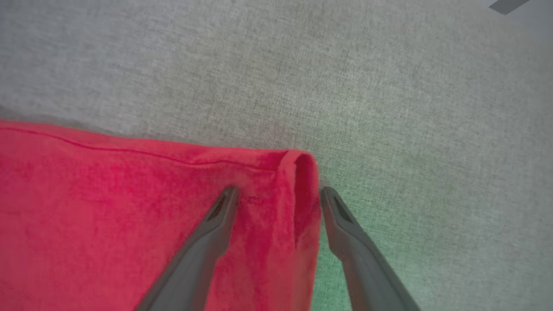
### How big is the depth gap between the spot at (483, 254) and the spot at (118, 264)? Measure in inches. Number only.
1.4

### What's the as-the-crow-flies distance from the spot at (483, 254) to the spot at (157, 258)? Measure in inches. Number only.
7.3

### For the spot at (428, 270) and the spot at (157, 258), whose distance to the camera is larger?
spot at (428, 270)

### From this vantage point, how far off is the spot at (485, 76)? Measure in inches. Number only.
5.5

